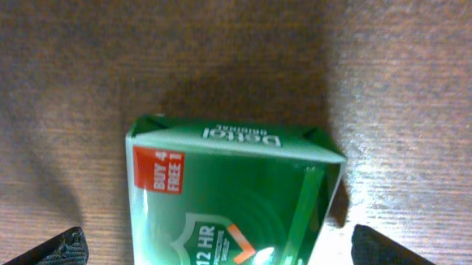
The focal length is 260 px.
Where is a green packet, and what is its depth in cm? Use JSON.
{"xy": [234, 181], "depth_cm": 6.5}
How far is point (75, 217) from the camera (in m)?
0.102
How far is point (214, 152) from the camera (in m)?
0.063
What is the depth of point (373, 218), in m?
0.101
